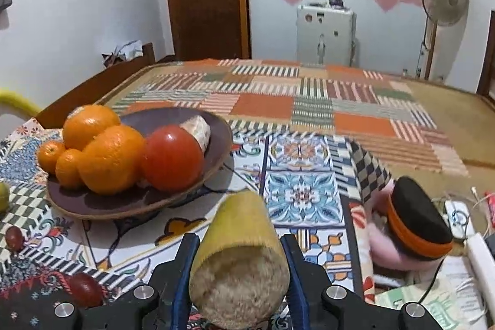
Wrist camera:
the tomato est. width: 4.4 cm.
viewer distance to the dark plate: 20.5 cm.
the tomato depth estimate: 18.0 cm.
